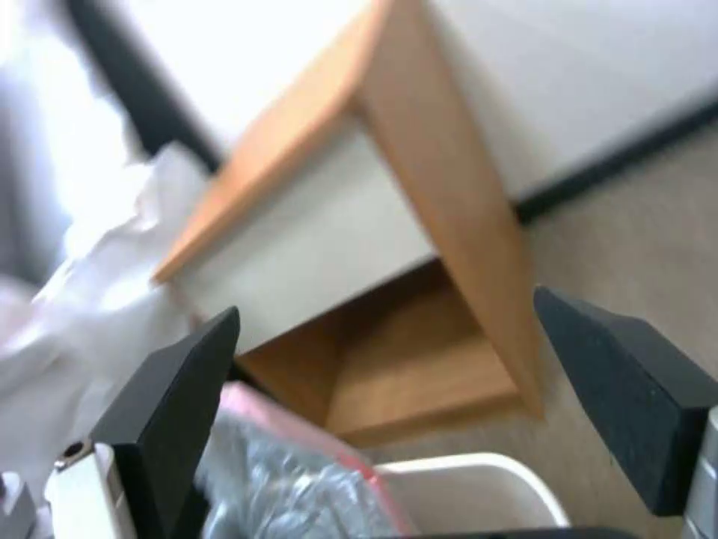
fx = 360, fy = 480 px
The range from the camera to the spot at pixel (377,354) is seventy-one centimetres.
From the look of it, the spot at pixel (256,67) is sixty-eight centimetres from the camera.
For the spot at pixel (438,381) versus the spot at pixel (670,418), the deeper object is the spot at pixel (438,381).
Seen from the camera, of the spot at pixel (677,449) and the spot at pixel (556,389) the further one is the spot at pixel (556,389).
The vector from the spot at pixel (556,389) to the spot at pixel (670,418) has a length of fifty-one centimetres.
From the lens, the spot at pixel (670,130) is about fifty-nine centimetres away.
